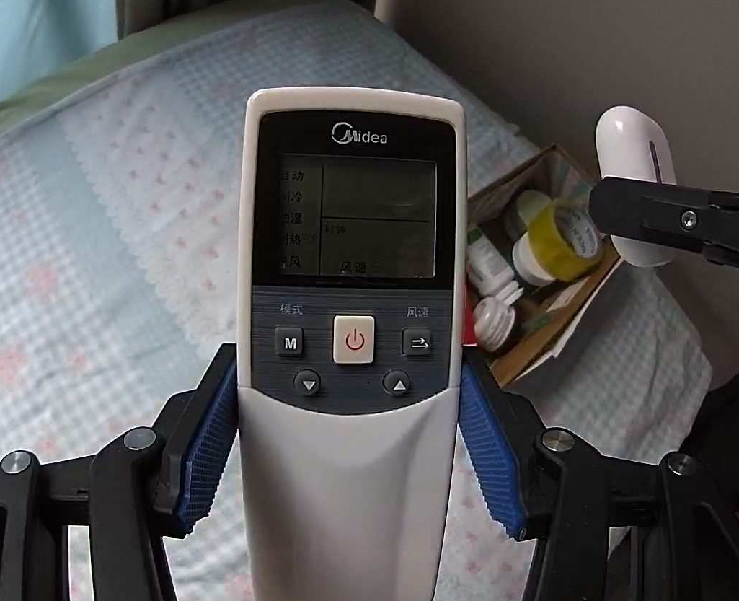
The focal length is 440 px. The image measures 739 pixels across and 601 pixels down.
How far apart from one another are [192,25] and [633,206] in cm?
76.0

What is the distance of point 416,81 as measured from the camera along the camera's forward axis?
0.666 m

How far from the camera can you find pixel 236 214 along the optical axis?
19.87 inches

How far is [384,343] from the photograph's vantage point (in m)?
0.108

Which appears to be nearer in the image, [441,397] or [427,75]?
[441,397]

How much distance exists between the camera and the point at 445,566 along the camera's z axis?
40.8cm

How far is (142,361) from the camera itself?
0.422 meters

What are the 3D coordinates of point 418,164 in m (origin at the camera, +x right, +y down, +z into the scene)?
(0.012, -0.033, 0.105)

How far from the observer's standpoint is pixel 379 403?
10.9 cm

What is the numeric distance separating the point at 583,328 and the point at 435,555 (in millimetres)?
512

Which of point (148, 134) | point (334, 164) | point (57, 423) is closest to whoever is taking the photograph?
point (334, 164)

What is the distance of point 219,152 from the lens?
53.0 centimetres

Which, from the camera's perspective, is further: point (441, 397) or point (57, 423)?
point (57, 423)

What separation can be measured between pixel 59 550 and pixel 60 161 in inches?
22.82

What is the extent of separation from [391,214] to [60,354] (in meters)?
0.452

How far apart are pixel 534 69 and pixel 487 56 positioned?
112 mm

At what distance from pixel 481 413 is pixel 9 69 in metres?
1.022

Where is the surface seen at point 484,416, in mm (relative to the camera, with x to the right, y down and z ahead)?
(25, 26, 94)

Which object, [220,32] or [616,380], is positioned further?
[220,32]

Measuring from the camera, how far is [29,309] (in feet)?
1.301

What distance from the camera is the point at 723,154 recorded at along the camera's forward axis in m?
0.552

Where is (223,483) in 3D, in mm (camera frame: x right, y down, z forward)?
(-141, 185, 400)

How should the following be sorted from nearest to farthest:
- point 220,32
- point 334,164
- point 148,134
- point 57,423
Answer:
point 334,164 < point 57,423 < point 148,134 < point 220,32
